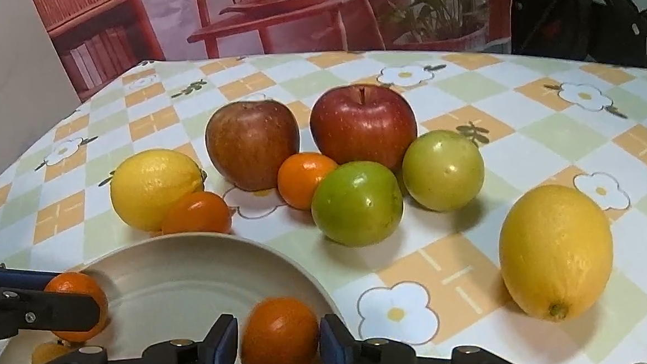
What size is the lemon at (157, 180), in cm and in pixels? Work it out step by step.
Real span: about 5.9 cm
Opposite edges: (119, 216), (184, 155)
Span in pixels = sqrt((184 - 119)^2 + (216 - 155)^2) = 89 px
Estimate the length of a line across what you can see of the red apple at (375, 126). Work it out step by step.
Real span: about 6.7 cm
Opposite edges: (309, 117), (416, 132)
Span in pixels = sqrt((416 - 309)^2 + (132 - 117)^2) = 108 px
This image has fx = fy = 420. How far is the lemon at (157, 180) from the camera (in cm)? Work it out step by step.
Depth = focal length * real span / span in pixels = 420 * 5.9 / 89 = 27.8 cm
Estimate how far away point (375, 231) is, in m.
0.21
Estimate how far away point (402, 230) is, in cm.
23.1
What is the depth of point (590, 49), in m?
0.91
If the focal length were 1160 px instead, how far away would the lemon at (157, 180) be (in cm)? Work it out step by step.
Depth = focal length * real span / span in pixels = 1160 * 5.9 / 89 = 76.9 cm
